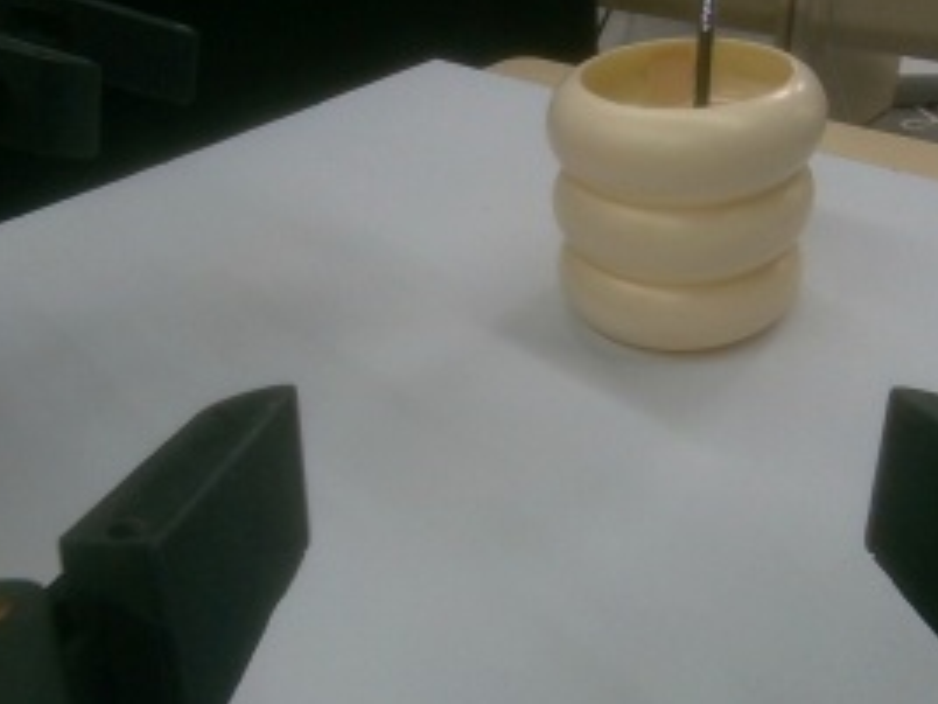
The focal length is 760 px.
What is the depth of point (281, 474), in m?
0.091
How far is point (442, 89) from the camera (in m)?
0.577
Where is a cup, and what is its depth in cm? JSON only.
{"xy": [684, 194], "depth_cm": 26.0}
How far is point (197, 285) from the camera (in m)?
0.384
